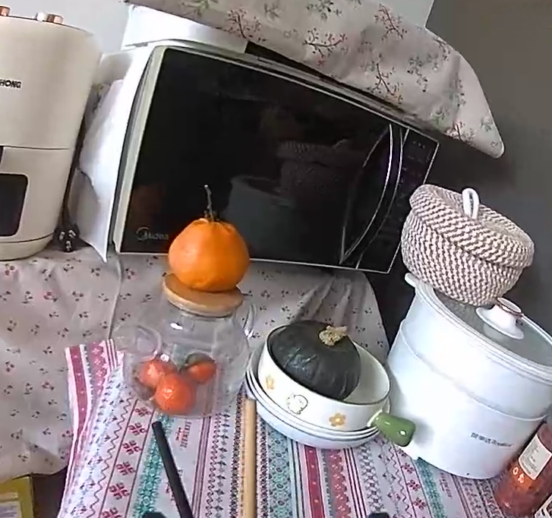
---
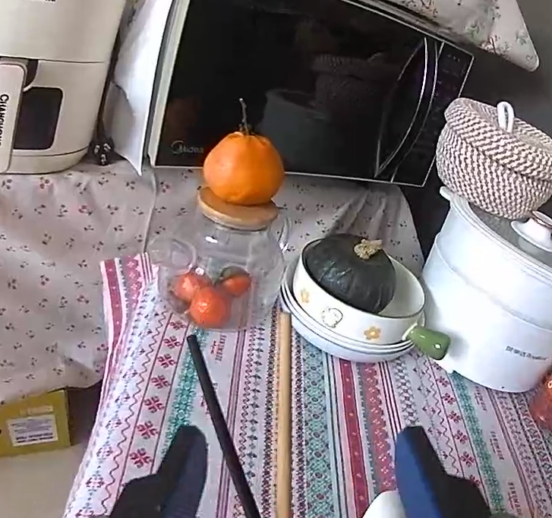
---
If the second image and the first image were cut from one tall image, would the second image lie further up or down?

down

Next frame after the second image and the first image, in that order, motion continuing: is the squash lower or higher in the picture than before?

lower

